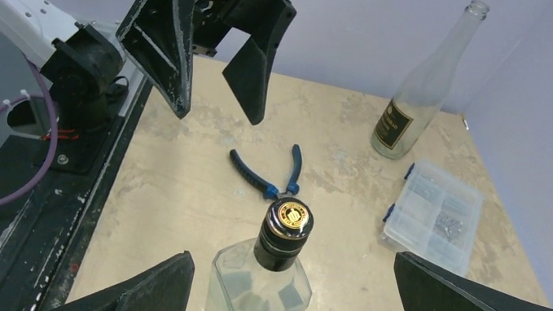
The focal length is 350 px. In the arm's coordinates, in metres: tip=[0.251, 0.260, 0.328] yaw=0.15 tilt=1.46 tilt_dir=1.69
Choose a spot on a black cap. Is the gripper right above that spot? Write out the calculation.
Black cap: at (289, 221)
Spot straight below the gripper: below the picture
Gap right in the picture ≈ 0.008 m
Gap up in the picture ≈ 0.045 m
Picture right, in the arm's axes = (cos(yaw), sin(yaw)) = (cos(0.15), sin(0.15)) = (0.989, 0.149)
Picture up, in the arm's axes = (-sin(yaw), cos(yaw)) = (-0.149, 0.989)
Move = gap right · picture right + gap up · picture up = 0.008 · (0.989, 0.149) + 0.045 · (-0.149, 0.989) = (0.001, 0.046) m
New position = tip + move = (0.251, 0.260) + (0.001, 0.046) = (0.252, 0.306) m
Length of the move = √(0.001² + 0.046²) = 0.046 m
Lined up (within 0.02 m)? 0.046 ≥ 0.02, so no
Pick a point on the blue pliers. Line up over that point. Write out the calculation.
Blue pliers: at (258, 181)
Spot straight below the gripper: below the picture
Gap right in the picture ≈ 0.025 m
Gap up in the picture ≈ 0.288 m
Picture right, in the arm's axes = (cos(yaw), sin(yaw)) = (cos(0.15), sin(0.15)) = (0.989, 0.149)
Picture up, in the arm's axes = (-sin(yaw), cos(yaw)) = (-0.149, 0.989)
Move = gap right · picture right + gap up · picture up = 0.025 · (0.989, 0.149) + 0.288 · (-0.149, 0.989) = (-0.018, 0.289) m
New position = tip + move = (0.251, 0.260) + (-0.018, 0.289) = (0.233, 0.549) m
Length of the move = √((-0.018)² + 0.289²) = 0.290 m
Lined up before moving (within 0.02 m)? 0.290 ≥ 0.02, so no
